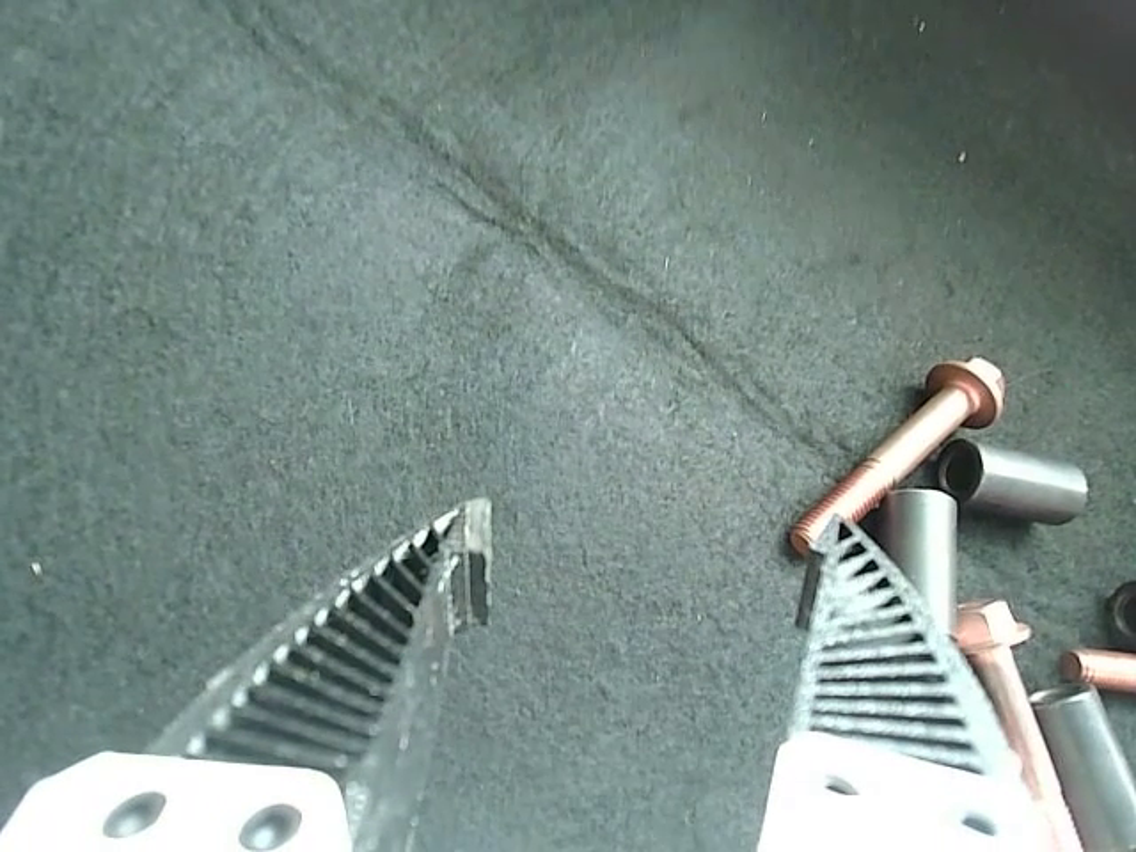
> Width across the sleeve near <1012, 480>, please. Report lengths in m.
roughly 0.016 m
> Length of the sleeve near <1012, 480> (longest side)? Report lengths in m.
roughly 0.037 m
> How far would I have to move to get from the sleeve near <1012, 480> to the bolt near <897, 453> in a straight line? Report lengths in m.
roughly 0.029 m
